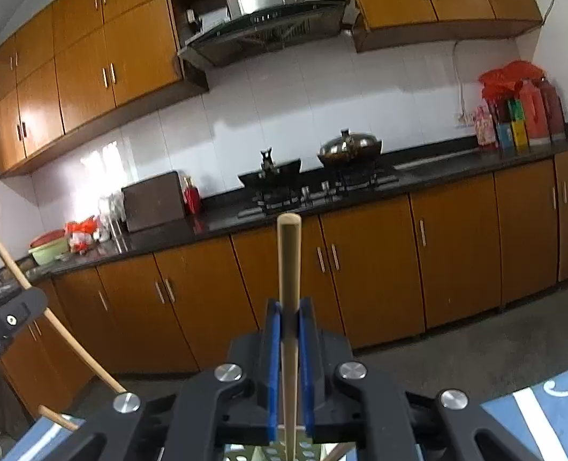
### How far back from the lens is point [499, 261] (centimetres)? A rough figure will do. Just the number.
128

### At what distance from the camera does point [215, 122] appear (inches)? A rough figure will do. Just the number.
71

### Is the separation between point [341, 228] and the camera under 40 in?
no

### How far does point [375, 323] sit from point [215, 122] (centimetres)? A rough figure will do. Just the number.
138

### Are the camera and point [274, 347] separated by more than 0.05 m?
yes

